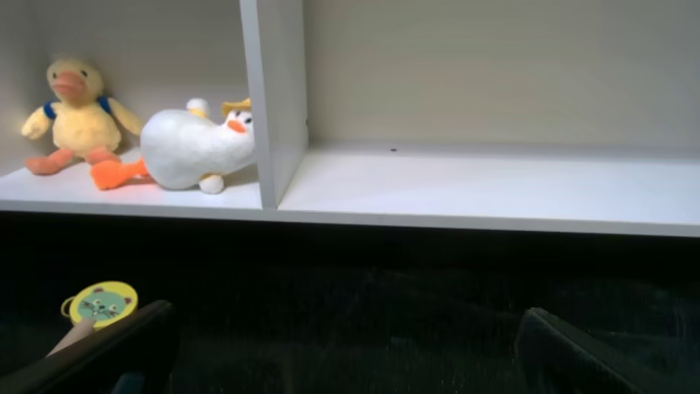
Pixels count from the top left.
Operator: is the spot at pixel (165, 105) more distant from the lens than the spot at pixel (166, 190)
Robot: yes
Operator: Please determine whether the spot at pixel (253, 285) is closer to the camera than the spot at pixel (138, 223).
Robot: yes
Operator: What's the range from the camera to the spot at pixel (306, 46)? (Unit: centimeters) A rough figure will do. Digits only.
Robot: 41
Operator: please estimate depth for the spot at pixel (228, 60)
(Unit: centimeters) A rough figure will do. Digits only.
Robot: 41
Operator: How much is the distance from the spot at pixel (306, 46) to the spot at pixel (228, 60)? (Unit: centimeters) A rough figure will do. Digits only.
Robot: 9
